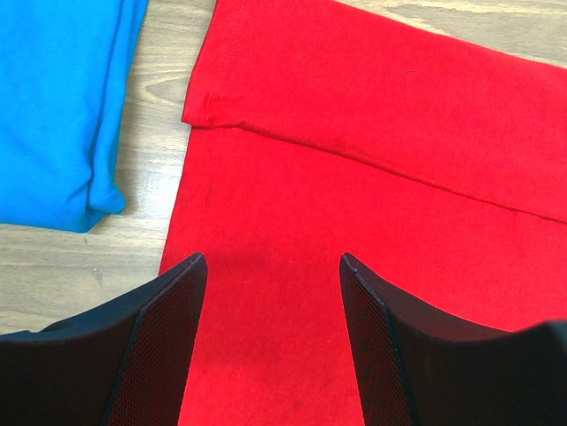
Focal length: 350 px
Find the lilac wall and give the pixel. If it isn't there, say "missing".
missing
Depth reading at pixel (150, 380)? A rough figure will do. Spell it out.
nine centimetres
